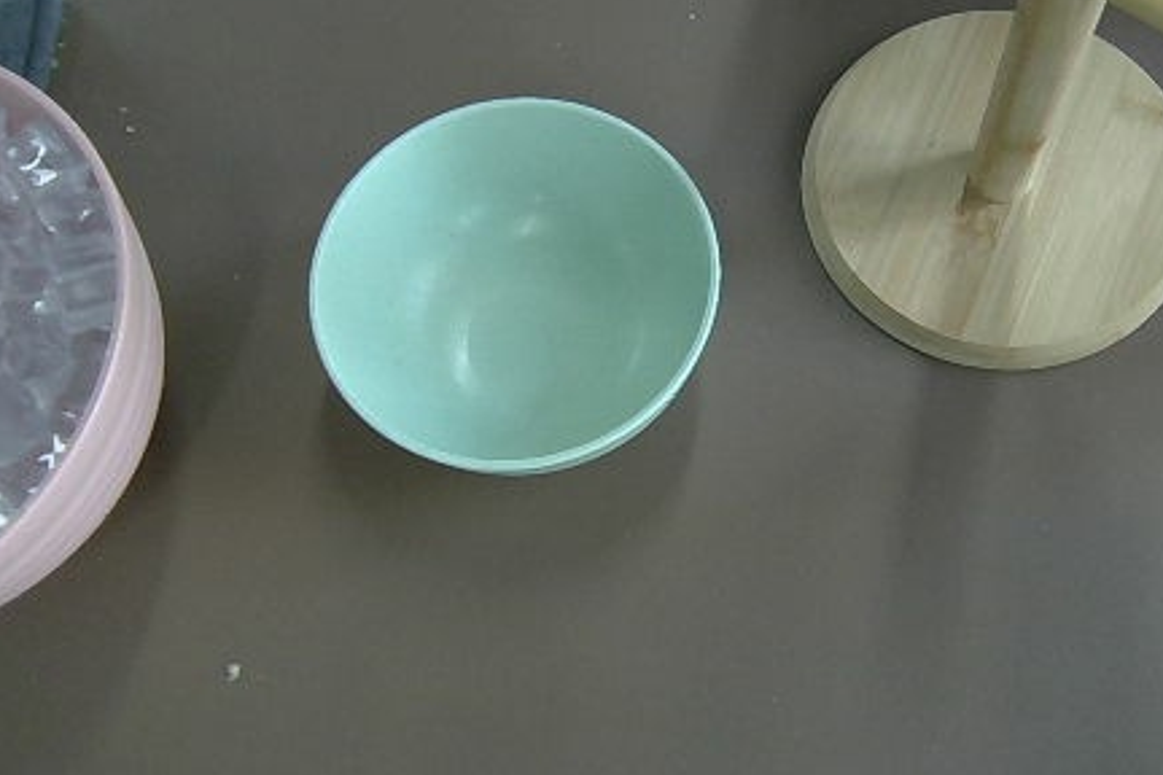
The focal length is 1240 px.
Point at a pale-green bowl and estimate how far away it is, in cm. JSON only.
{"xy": [515, 281], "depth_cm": 45.7}
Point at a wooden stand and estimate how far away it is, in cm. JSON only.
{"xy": [1000, 173], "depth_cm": 44.7}
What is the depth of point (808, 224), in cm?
47.4
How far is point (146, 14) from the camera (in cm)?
50.9
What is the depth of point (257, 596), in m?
0.43
